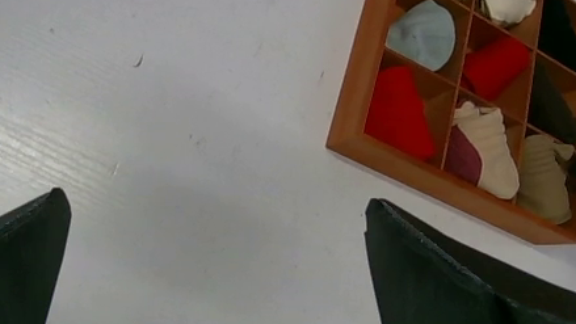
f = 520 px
the sock seen at (479,159) axial distance ahead of gripper = 0.19 meters
left or right from the fingertips to the sock seen at (479,159) = right
